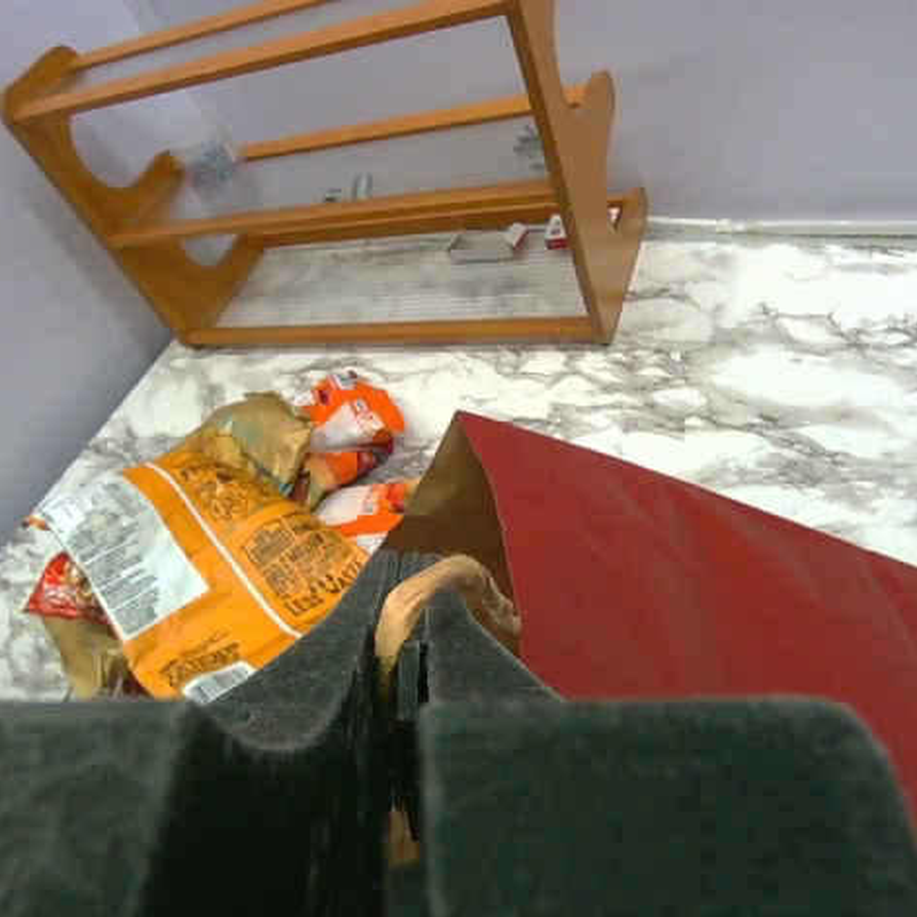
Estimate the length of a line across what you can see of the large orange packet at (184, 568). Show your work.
Actual span ≈ 14.4 cm
Edge pixels: (107, 616), (293, 501)
Span in the image = √((293 − 107)² + (616 − 501)²) = 219 px
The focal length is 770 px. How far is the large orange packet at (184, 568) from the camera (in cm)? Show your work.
Distance from the camera = focal length × actual span ÷ span in the image = 770 × 14.4 ÷ 219 = 50.6 cm
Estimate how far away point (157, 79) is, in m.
0.582
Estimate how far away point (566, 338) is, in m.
0.672
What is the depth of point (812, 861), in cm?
3.0
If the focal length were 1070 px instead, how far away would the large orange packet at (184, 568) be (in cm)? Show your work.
Distance from the camera = focal length × actual span ÷ span in the image = 1070 × 14.4 ÷ 219 = 70.4 cm
